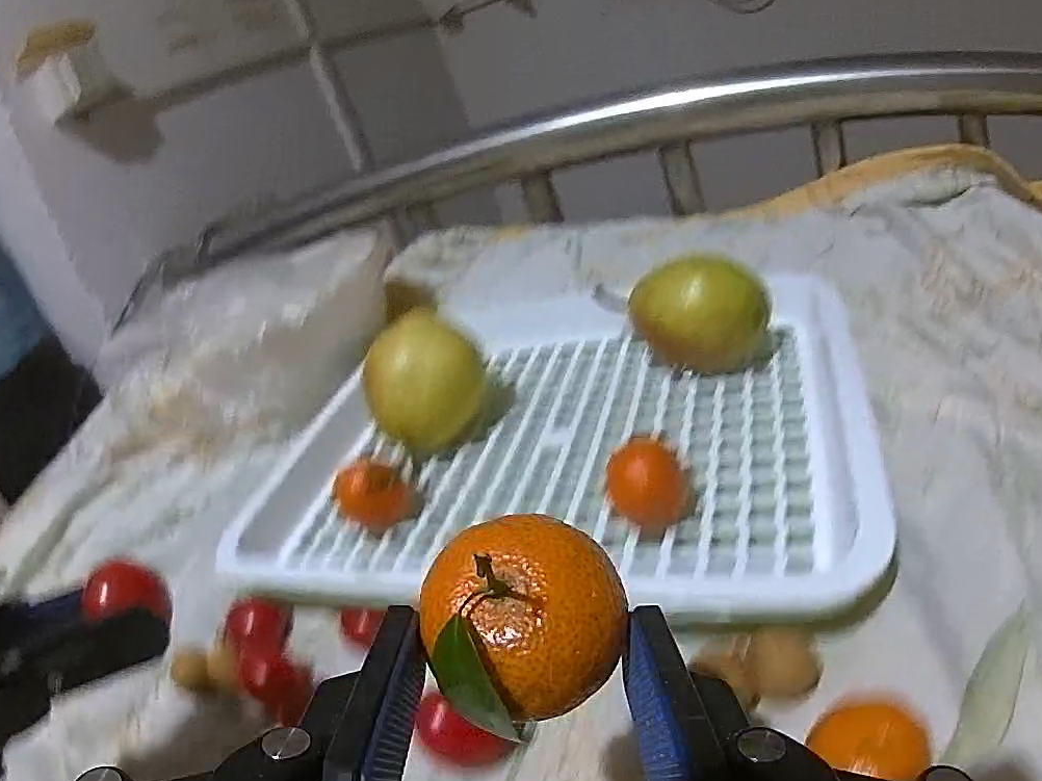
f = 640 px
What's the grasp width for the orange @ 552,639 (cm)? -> I'd estimate 3.8 cm.
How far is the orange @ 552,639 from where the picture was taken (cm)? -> Around 10.4 cm.
